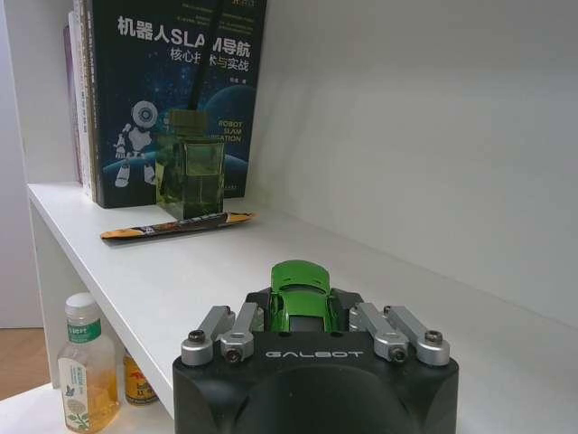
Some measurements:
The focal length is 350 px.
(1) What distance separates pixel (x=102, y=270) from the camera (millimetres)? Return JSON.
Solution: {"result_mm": 263}
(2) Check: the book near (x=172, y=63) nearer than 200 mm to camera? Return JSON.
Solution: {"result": false}
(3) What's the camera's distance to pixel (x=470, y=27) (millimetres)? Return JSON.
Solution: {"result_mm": 264}
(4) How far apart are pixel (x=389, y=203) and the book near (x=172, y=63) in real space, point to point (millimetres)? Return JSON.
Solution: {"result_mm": 284}
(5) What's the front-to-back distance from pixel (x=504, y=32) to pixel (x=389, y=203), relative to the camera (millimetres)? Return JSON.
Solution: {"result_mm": 90}
